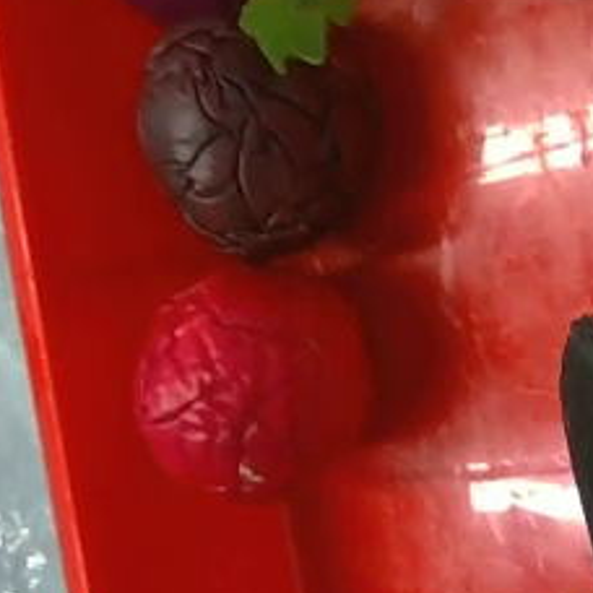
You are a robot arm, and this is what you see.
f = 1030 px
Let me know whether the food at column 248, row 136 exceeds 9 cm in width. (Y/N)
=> N
